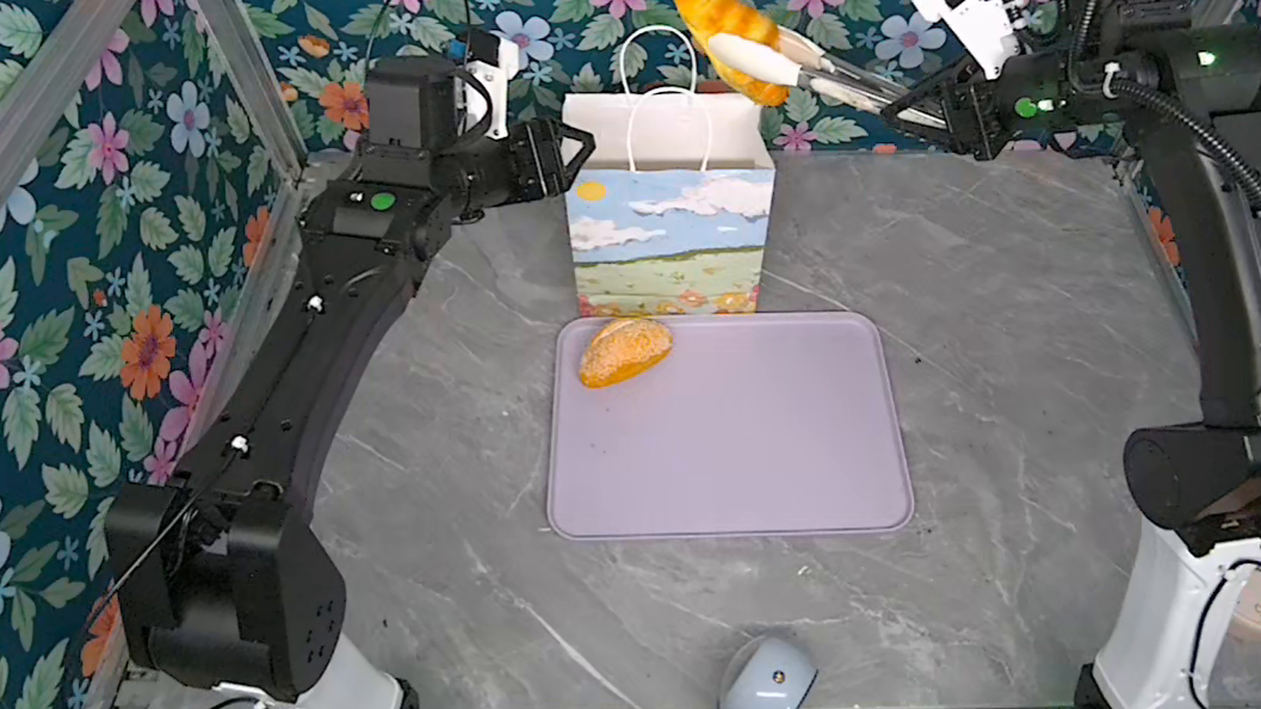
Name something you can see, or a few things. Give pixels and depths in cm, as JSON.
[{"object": "lilac plastic tray", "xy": [735, 431], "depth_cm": 98.6}, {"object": "grey computer mouse", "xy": [764, 683], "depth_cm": 72.7}, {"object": "sugared oval bread", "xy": [618, 352], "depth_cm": 97.8}]
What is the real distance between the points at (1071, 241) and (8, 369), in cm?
117.3
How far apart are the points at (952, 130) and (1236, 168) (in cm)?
21.3
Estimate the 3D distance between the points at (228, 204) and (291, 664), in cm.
80.4
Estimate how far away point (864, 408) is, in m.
1.022
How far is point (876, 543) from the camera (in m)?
0.894
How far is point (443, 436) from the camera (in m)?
0.975
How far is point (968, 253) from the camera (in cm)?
112.4
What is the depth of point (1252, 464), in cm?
47.0
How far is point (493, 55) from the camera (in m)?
0.726
